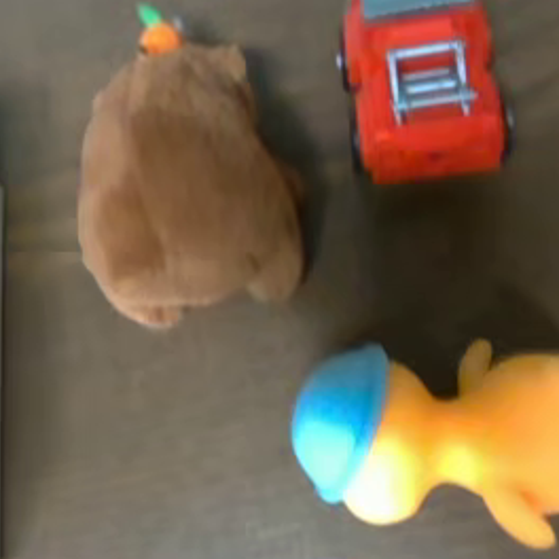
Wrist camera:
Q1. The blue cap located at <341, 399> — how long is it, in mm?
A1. 48 mm.

